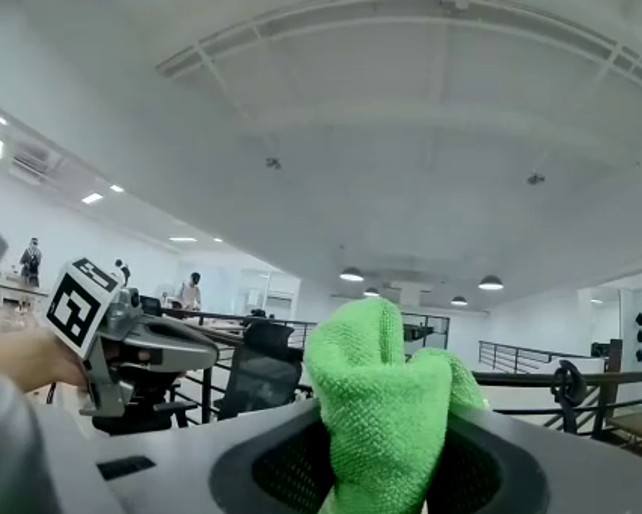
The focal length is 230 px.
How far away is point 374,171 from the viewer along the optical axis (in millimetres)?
3331

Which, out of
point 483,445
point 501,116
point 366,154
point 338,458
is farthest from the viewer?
point 366,154

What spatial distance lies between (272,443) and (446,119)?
3149 millimetres

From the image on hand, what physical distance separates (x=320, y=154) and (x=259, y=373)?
2.974 metres

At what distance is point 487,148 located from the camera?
7.661 feet

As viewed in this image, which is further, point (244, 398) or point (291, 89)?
point (291, 89)

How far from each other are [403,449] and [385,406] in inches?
0.73

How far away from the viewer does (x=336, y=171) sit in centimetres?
347.6

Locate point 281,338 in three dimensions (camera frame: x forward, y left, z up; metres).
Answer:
(1.217, 0.230, -0.437)

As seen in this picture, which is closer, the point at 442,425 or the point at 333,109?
the point at 442,425

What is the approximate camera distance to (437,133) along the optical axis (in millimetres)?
2474

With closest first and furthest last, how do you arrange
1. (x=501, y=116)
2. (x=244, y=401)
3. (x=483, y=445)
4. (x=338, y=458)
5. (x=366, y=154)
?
1. (x=483, y=445)
2. (x=338, y=458)
3. (x=244, y=401)
4. (x=501, y=116)
5. (x=366, y=154)

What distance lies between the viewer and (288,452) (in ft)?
0.204

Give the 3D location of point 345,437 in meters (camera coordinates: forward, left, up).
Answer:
(0.065, -0.006, -0.063)

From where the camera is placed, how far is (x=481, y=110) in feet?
6.431

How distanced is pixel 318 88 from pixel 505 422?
307.1 centimetres

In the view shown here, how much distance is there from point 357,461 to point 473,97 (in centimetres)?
301.8

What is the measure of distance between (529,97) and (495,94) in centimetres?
38.5

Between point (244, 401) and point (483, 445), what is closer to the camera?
point (483, 445)

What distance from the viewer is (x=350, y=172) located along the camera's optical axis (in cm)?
345.6

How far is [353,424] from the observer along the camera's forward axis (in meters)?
0.064

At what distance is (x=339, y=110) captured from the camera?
2603 millimetres

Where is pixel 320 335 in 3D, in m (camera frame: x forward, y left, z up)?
(0.096, 0.001, -0.034)
